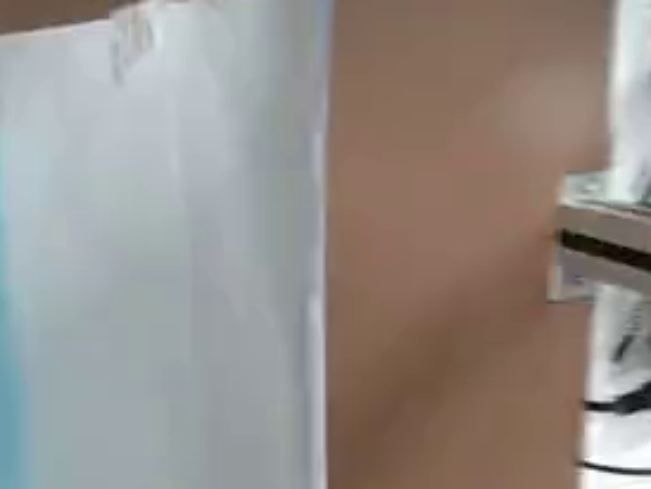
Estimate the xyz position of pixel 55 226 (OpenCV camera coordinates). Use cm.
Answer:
(-10.1, -0.6, 35.5)

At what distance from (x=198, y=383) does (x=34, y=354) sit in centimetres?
13.4

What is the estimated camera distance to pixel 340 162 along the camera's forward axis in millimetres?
471

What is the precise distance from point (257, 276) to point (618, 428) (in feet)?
1.406

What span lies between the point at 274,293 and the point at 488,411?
324 millimetres

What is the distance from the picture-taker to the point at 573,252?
0.529 m

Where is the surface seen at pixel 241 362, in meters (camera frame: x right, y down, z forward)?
(-0.025, 0.036, 0.277)

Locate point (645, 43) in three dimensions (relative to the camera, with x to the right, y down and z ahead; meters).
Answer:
(0.193, -0.120, 0.559)

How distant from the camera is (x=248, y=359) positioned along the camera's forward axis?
27.3cm

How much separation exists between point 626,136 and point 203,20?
0.368 m

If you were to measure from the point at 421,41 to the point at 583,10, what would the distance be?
11.0 centimetres

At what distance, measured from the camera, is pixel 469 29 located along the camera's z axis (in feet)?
1.615

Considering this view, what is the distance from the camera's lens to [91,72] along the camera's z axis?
0.315m

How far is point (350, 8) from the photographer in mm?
459

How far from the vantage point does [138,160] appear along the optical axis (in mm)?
301

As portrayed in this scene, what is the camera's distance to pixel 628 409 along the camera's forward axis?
59.7 centimetres

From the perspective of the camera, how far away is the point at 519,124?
51.9 centimetres

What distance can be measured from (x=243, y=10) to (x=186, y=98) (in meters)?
0.036
